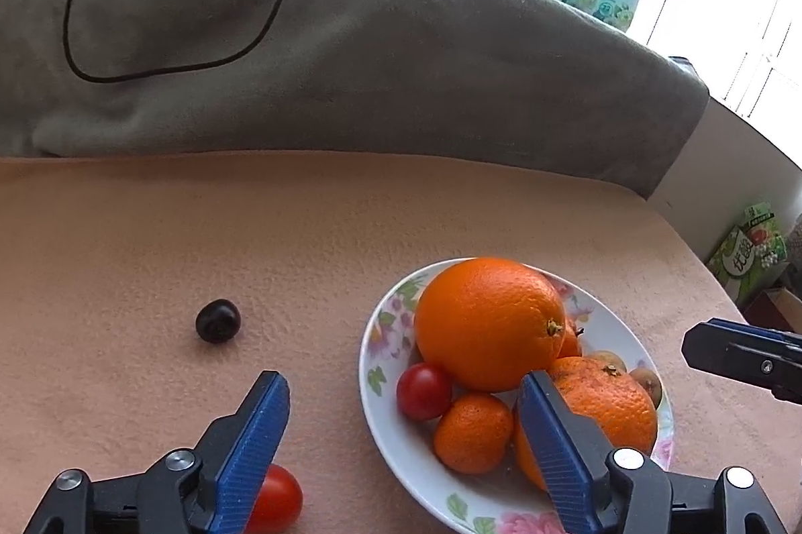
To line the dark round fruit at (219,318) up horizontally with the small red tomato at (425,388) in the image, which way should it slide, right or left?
Right.
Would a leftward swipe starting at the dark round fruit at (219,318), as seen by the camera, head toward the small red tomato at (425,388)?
No.
